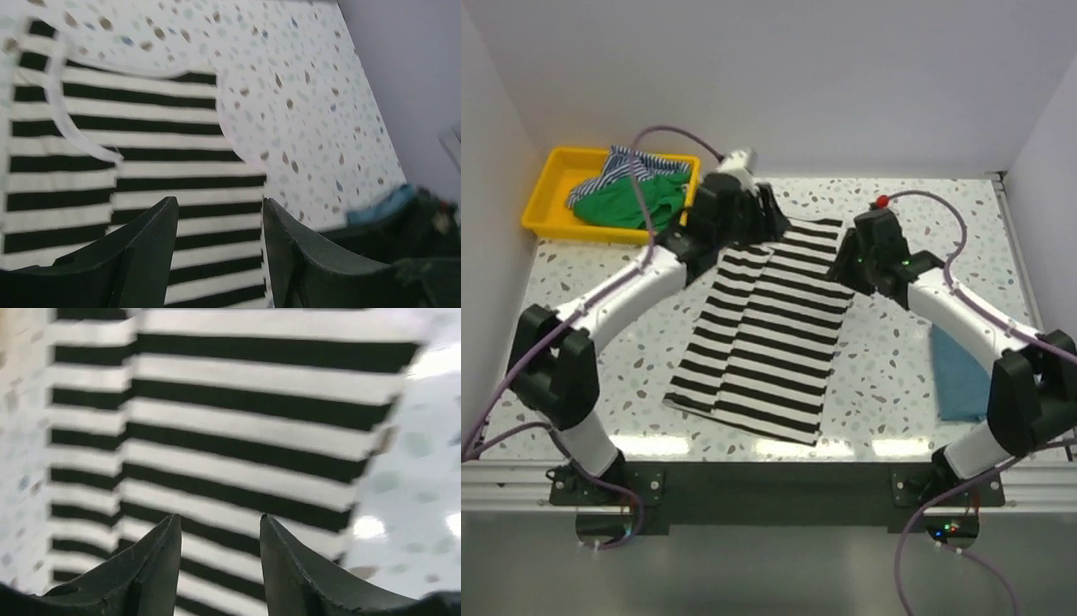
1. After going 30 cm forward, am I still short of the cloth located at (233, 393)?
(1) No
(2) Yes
(1) No
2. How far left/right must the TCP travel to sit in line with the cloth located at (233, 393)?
1.0 cm to the right
